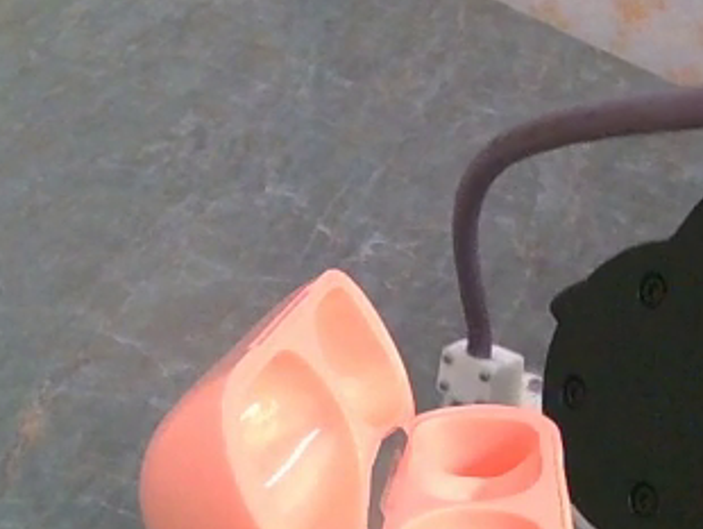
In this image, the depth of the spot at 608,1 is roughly 0.783 m.
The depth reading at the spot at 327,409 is 0.091 m.
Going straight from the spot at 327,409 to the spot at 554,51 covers 0.691 m.
